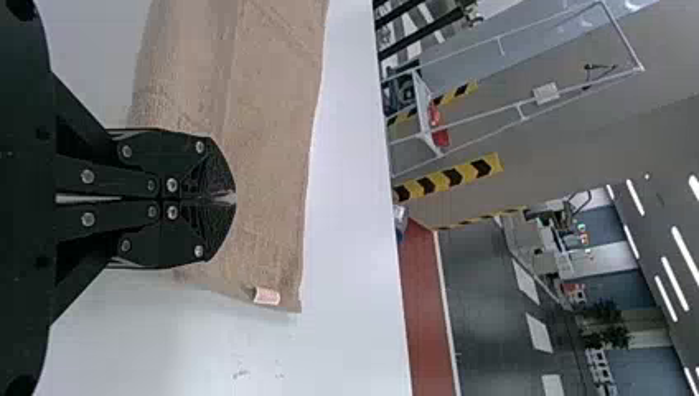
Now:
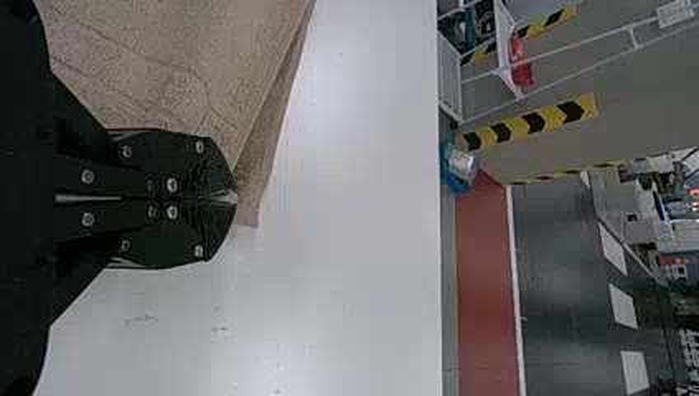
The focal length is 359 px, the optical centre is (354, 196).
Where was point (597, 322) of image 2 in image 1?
[520, 351]
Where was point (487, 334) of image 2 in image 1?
[428, 373]
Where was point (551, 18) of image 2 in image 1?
[459, 90]
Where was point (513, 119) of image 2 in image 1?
[435, 174]
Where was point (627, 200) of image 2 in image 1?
[532, 236]
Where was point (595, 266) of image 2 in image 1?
[513, 299]
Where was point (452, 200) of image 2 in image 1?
hidden
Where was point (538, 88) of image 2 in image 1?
[453, 148]
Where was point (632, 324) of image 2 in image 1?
[548, 349]
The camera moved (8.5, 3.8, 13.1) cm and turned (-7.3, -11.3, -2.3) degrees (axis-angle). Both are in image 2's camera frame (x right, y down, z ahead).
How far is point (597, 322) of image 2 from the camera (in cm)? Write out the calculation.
In image 1: (520, 351)
Lens distortion: small
With the camera's turn undone = (520, 351) rotated by (7.3, 11.3, 2.3) degrees = (598, 322)
Shift in x = 598 - 597 = 1 px, too small to triangulate
Depth by eye: about 438.5 cm
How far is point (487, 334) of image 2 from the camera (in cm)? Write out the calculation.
In image 1: (428, 373)
Lens distortion: small
With the camera's turn undone = (428, 373) rotated by (7.3, 11.3, 2.3) degrees = (493, 332)
Shift in x = 493 - 487 = 6 px, too small to triangulate
Depth by eye: about 220.2 cm
